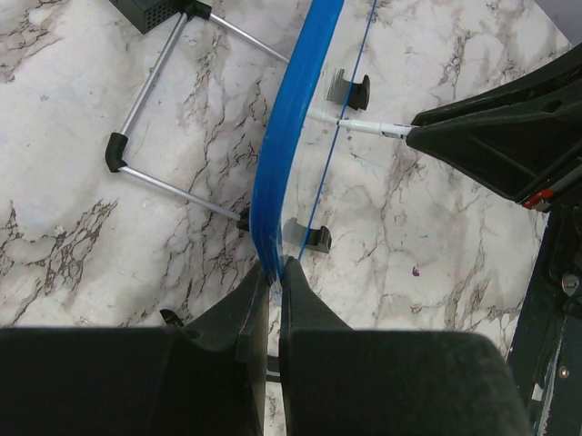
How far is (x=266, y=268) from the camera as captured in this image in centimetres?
11.7

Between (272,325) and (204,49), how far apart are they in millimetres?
252

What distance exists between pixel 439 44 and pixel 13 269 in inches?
17.29

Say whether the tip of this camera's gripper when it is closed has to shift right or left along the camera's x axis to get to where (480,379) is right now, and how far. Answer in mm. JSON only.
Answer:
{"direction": "right", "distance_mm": 23}

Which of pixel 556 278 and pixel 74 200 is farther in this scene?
pixel 556 278

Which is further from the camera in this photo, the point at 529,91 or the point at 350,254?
the point at 350,254

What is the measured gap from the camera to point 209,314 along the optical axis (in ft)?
0.286

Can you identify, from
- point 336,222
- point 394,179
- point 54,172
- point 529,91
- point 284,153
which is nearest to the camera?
point 284,153

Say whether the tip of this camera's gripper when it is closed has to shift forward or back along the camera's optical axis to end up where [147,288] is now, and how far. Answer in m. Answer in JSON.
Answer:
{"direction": "forward", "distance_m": 0.089}

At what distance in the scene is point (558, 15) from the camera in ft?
1.625

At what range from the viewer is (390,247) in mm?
320

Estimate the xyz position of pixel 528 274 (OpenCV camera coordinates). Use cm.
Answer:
(25.8, 5.8, 38.7)

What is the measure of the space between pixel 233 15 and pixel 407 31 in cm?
19.2

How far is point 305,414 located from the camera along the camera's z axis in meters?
0.028

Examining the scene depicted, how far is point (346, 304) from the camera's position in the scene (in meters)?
0.293

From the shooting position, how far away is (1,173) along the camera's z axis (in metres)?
0.217

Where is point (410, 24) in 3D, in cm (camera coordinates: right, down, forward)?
(12.5, -21.3, 37.9)

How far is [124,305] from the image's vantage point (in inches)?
9.07

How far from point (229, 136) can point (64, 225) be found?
13.0cm

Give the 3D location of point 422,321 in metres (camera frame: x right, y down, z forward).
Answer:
(0.116, 0.089, 0.320)

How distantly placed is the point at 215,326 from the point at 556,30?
63.8cm

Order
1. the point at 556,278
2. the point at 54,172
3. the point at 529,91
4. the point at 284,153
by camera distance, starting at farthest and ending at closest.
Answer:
the point at 556,278 > the point at 54,172 > the point at 529,91 > the point at 284,153

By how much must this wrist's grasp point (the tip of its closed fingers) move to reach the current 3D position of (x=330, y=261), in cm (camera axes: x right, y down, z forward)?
(3.7, 1.3, 14.5)

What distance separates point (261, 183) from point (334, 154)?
0.224 meters

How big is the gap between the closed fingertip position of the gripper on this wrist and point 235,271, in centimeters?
12.0

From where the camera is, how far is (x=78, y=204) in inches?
9.06

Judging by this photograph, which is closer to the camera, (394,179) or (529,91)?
(529,91)
